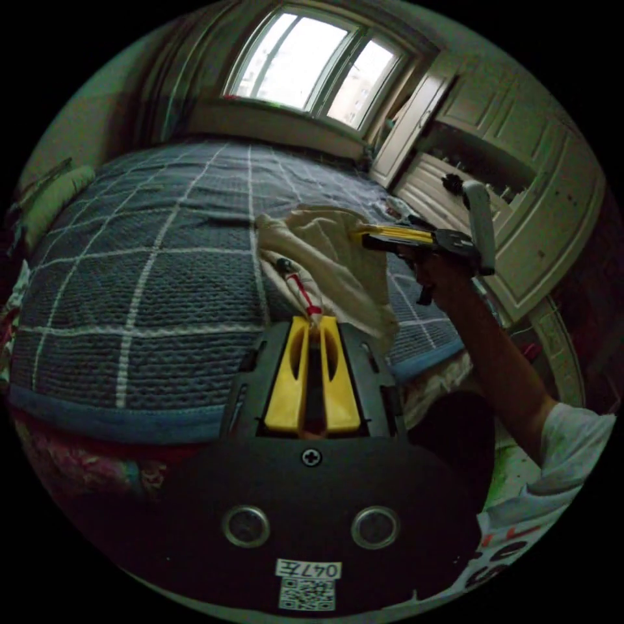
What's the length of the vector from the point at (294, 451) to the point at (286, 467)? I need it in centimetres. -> about 0.6 centimetres
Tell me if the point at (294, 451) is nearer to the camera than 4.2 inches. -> yes
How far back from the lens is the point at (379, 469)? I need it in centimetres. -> about 4.2 centimetres
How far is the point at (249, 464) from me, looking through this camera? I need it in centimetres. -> about 4.3 centimetres
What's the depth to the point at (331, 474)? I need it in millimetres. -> about 42 millimetres
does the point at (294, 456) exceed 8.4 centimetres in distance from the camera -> no
